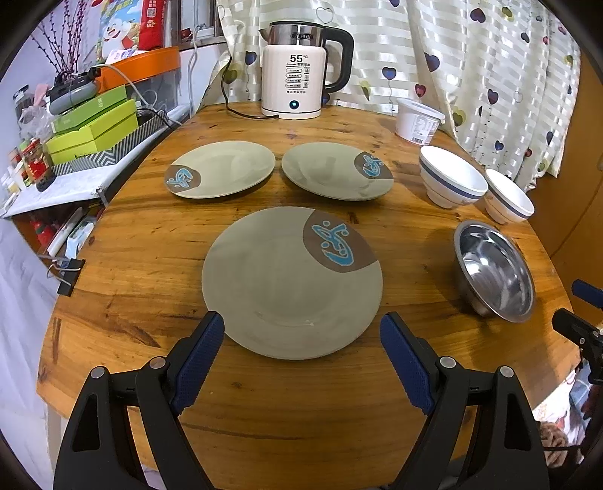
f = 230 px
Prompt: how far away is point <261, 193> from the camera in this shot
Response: 0.268 m

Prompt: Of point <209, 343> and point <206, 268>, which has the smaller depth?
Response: Point <209, 343>

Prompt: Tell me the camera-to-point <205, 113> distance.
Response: 0.488 m

